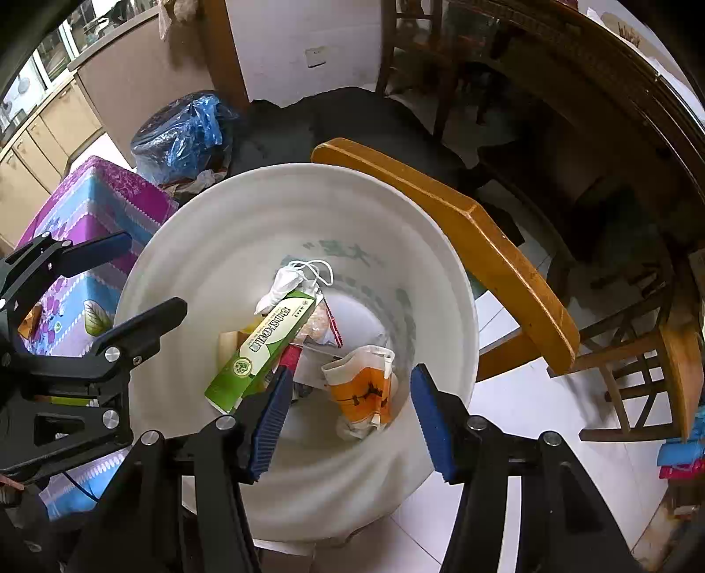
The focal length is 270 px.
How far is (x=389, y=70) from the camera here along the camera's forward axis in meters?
0.942

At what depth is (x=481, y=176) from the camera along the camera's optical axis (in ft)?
2.560

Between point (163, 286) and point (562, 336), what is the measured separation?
31.3 cm

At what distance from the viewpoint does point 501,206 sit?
0.885 metres

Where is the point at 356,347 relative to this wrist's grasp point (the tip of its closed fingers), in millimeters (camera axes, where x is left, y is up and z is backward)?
(-5, -24, -224)

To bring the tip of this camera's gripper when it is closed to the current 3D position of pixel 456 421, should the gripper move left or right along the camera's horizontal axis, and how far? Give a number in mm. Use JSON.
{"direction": "right", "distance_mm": 33}

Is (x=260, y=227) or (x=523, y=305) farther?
(x=260, y=227)

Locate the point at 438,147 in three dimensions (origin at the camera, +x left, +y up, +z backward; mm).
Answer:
(-297, 529, -797)

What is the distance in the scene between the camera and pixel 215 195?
17.8cm

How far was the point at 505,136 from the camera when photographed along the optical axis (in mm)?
970

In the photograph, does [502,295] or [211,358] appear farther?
[211,358]

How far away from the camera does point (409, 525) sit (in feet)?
1.744

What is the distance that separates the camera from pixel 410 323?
10.42 inches

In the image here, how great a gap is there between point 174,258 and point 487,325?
0.773 m

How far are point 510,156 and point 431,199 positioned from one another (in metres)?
0.845

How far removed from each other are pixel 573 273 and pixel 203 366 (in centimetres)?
116.1

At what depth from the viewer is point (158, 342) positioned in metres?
0.102

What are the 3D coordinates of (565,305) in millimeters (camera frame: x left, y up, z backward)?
(-764, -15, -749)

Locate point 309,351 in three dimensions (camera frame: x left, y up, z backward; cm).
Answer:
(5.1, -6.0, -32.4)

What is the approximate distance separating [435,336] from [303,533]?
162 mm

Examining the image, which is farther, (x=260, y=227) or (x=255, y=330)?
(x=255, y=330)

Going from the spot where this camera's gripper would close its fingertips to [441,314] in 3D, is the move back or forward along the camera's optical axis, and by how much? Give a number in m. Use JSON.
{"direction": "forward", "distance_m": 0.054}

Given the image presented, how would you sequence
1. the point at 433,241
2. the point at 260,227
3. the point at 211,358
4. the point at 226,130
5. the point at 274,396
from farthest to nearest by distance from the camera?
1. the point at 226,130
2. the point at 211,358
3. the point at 260,227
4. the point at 433,241
5. the point at 274,396

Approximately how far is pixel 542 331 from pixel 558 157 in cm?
79.5

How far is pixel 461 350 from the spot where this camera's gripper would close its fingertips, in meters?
0.067

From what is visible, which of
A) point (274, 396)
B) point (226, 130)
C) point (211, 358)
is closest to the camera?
point (274, 396)

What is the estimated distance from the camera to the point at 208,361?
0.265 m
